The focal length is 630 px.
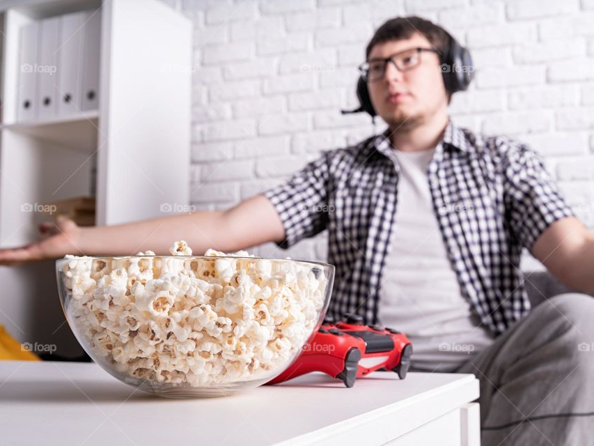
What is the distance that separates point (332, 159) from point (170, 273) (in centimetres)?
132

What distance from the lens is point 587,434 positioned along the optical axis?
3.36 feet

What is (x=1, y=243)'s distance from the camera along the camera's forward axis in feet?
7.26

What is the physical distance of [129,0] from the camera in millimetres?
2158

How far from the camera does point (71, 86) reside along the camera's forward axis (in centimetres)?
218

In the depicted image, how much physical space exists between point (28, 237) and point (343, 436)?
2.10 meters

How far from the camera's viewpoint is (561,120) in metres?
1.96

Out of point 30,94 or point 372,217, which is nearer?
point 372,217

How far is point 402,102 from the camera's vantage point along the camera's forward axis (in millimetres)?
1680

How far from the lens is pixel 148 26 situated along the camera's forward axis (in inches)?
88.1

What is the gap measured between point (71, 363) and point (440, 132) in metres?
1.20

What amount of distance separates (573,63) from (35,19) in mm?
1892

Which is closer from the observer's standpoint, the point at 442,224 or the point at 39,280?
the point at 442,224

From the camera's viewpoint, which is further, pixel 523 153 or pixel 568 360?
pixel 523 153

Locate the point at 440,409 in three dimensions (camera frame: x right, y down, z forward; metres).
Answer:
(0.13, 0.17, 0.57)

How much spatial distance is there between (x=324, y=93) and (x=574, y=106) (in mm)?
816

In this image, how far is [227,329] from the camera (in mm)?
467

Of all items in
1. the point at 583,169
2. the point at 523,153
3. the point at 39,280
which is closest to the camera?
the point at 523,153

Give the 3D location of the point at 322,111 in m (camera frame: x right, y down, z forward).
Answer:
(0.09, -0.39, 2.22)

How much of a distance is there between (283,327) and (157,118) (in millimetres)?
1883

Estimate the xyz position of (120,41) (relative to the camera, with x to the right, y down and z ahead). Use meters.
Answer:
(-0.59, -0.60, 2.12)

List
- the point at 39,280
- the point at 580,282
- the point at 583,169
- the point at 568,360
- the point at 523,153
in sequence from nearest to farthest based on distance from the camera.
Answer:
1. the point at 568,360
2. the point at 580,282
3. the point at 523,153
4. the point at 583,169
5. the point at 39,280

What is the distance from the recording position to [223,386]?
0.50 m
